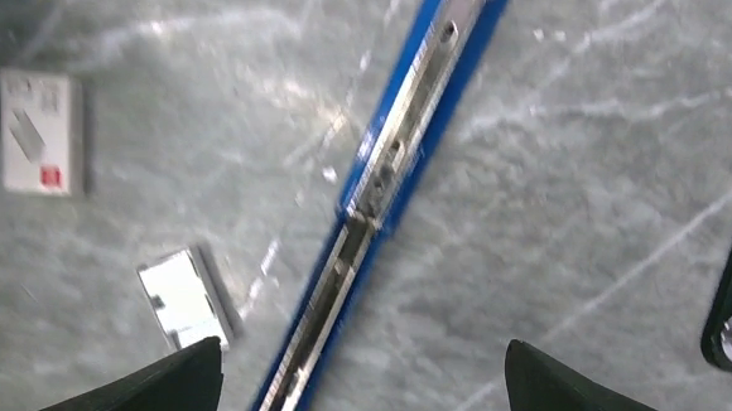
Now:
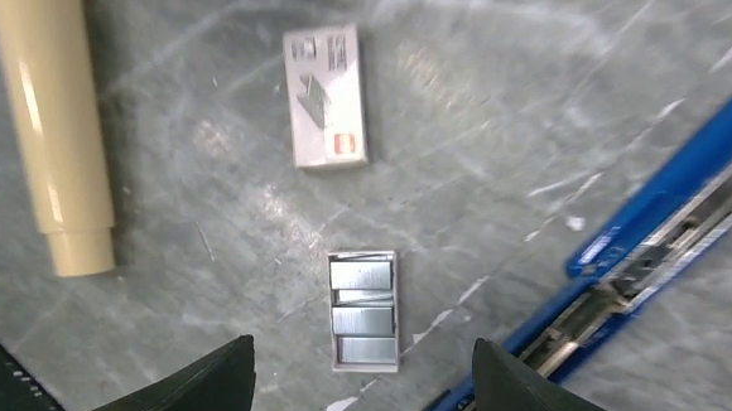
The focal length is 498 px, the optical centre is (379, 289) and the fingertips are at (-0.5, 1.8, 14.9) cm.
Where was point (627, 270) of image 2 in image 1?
[366, 195]
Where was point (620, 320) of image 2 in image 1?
[377, 237]
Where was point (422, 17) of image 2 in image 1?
[144, 47]
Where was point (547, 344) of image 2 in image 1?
[338, 278]
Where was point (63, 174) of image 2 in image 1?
out of view
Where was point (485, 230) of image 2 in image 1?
[261, 204]
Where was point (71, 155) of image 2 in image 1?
out of view
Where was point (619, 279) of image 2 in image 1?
[361, 204]
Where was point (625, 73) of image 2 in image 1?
[321, 44]
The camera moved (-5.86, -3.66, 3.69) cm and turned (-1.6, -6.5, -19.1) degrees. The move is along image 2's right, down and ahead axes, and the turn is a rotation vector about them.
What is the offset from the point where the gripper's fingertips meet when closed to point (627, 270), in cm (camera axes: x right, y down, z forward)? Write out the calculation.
Match in image 1: (366, 195)
Lens distortion: small
Without the rotation = (366, 195) rotated by (1.6, 6.5, 19.1) degrees = (456, 190)
Disparity in x = 456 - 627 = -171 px
Pixels from centre = 456 - 379 = 77 px
Depth = (focal length · move right - pixels from centre · move ahead) / disparity = (498 · (-5.86) - 77 · 3.69) / (-171) = (-2918.28 - 284.13) / (-171) = -3202.41 / (-171) = 18.7 cm
Right of the camera = (x - centre x) · depth / focal length = (627 - 379) · 18.7 / 498 = 9.3 cm
Down from the camera = (y - centre y) · depth / focal length = (270 - 289) · 18.7 / 498 = -0.7 cm
Offset = (right, down, depth) - fingertips = (9.3, -0.7, 18.7) - (-0.5, 1.8, 14.9) = (9.8, -2.5, 3.8) cm
Between the fingers? no
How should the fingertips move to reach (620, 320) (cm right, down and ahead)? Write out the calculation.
Match in image 1: (377, 237)
Lens distortion: small
Without the rotation = (377, 237) rotated by (1.6, 6.5, 19.1) degrees = (452, 234)
Disparity in x = 452 - 620 = -168 px
Pixels from centre = 452 - 379 = 73 px
Depth = (focal length · move right - pixels from centre · move ahead) / disparity = (498 · (-5.86) - 73 · 3.69) / (-168) = (-2918.28 - 269.37) / (-168) = -3187.65 / (-168) = 19.0 cm
Right of the camera = (x - centre x) · depth / focal length = (620 - 379) · 19.0 / 498 = 9.2 cm
Down from the camera = (y - centre y) · depth / focal length = (320 - 289) · 19.0 / 498 = 1.2 cm
Offset = (right, down, depth) - fingertips = (9.2, 1.2, 19.0) - (-0.5, 1.8, 14.9) = (9.7, -0.6, 4.1) cm
Between the fingers? no
